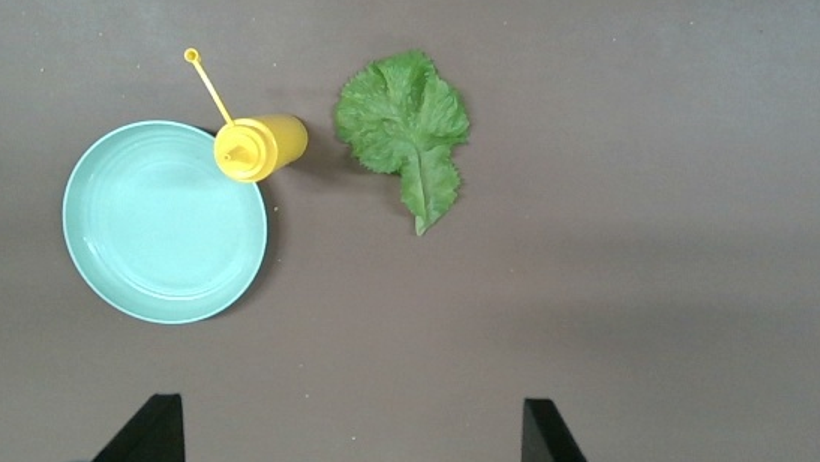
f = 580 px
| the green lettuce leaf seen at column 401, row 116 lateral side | right |
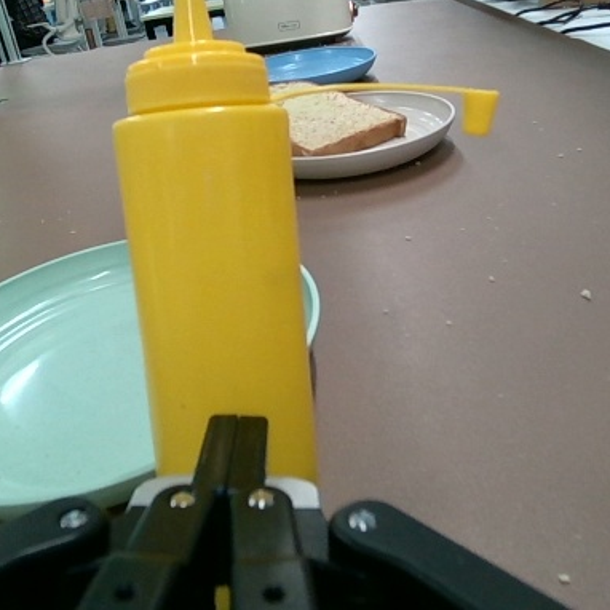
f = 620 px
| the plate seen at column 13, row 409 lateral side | left |
